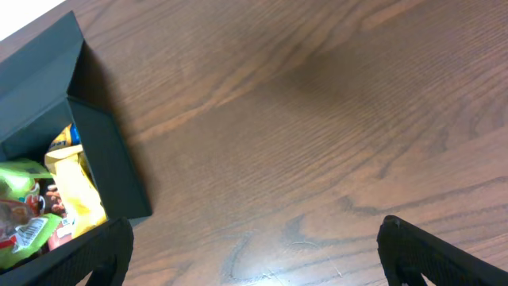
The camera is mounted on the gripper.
Query: Relative to my gripper, is the yellow packet at <80, 197> on the left or the right? Reply in plain English.
Result: Left!
Query: What's the depth of the yellow packet at <80, 197> in this frame in millimetres? Reply in plain English.
Result: The depth is 308 mm.
